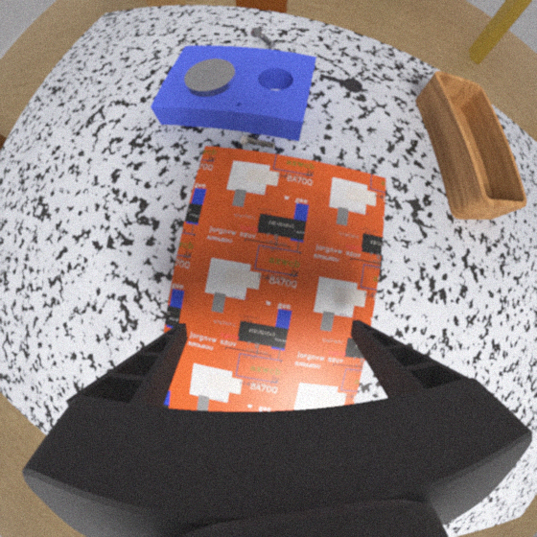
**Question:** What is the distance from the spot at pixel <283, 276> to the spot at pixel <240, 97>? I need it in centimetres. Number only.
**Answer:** 15.7

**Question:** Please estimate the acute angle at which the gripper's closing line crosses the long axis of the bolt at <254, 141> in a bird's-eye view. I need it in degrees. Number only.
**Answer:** 15

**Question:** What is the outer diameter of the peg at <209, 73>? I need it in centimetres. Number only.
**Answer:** 4.6

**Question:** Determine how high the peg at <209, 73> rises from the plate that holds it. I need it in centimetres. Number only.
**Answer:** 0.8

